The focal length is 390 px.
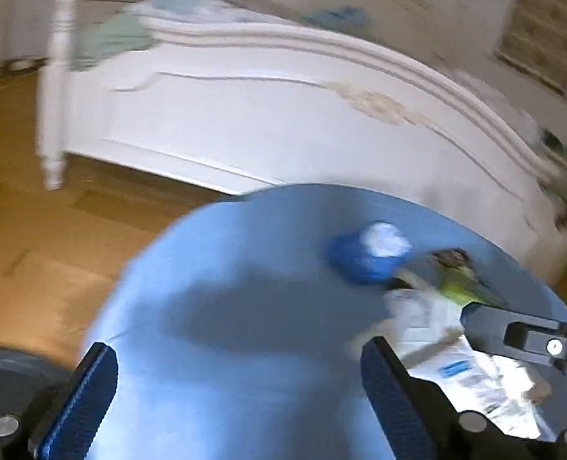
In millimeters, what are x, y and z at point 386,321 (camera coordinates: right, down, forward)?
(86, 74, 310)

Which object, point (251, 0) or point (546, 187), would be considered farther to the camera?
point (251, 0)

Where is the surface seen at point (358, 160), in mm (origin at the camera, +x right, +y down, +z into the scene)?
(225, -206, 1141)

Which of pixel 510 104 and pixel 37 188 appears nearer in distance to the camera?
pixel 37 188

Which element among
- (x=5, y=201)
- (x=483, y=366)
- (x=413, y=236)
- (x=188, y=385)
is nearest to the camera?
(x=188, y=385)

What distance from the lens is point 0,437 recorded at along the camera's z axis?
57 mm

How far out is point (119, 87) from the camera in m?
1.024

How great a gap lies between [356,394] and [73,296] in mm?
855

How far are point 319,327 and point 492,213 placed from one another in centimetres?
116.1

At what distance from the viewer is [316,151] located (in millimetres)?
1135

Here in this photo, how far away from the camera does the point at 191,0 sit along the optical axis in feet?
3.298

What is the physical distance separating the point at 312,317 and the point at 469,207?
1.101m

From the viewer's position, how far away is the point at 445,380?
0.805 feet

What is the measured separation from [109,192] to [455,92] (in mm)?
1155

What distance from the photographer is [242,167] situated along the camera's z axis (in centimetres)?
117.3

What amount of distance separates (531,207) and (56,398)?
1445mm

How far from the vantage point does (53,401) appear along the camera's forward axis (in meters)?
0.074

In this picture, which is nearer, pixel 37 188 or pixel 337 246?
pixel 337 246

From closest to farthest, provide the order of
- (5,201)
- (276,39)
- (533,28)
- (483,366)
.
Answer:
(483,366) → (276,39) → (5,201) → (533,28)

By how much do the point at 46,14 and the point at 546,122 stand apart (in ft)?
11.972

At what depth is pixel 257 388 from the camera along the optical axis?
21.6 cm

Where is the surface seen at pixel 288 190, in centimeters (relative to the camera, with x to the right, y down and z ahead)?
(0.6, -4.2, 42.3)

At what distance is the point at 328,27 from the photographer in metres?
2.442
